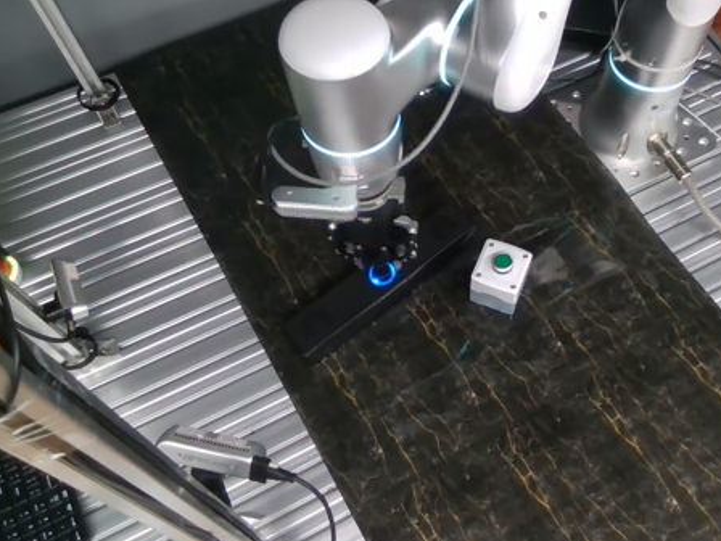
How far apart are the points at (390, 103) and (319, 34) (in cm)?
11.5
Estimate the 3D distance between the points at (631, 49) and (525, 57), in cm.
42.6
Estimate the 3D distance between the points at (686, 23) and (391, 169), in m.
0.465
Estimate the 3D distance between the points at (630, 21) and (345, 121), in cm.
51.7
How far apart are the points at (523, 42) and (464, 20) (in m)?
0.061
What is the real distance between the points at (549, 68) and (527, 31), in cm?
6.3
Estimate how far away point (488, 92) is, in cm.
69.9
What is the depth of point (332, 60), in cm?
61.1
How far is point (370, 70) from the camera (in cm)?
63.9
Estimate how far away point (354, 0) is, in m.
0.613
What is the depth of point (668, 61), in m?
1.032
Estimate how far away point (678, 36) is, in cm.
98.9
